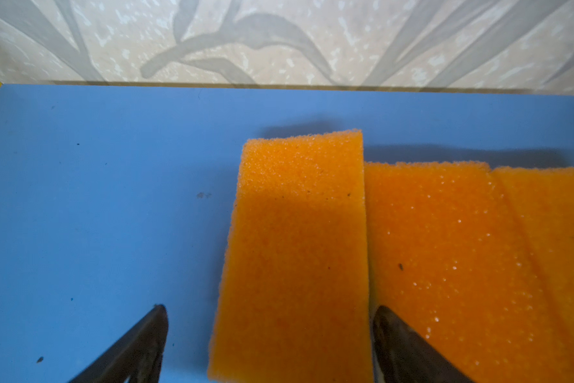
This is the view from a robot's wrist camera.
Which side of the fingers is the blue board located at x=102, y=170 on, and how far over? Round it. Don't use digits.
left by twelve centimetres

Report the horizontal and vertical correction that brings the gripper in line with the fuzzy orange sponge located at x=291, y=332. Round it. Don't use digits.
right by one centimetre / down by zero centimetres

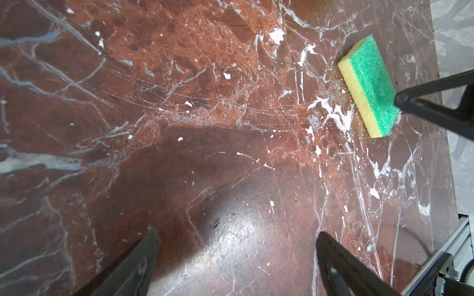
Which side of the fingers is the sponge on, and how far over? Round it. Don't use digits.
right by sixteen centimetres

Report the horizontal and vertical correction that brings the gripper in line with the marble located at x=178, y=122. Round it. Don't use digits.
left by four centimetres / up by five centimetres

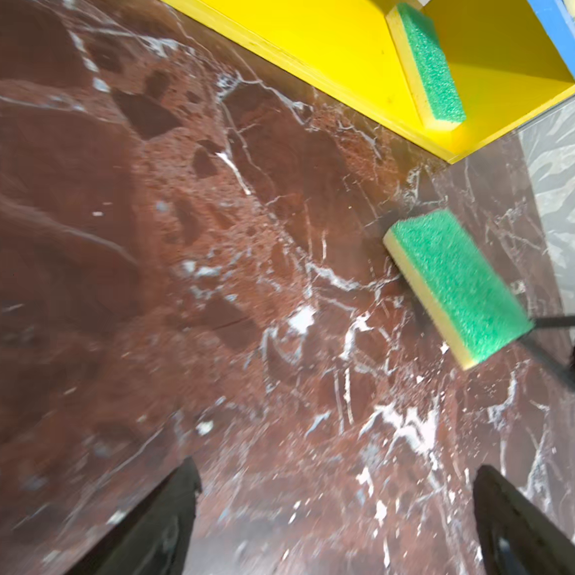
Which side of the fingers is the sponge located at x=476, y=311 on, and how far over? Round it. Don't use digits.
right by eleven centimetres

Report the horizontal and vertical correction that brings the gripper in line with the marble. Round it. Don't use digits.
left by nine centimetres / up by two centimetres

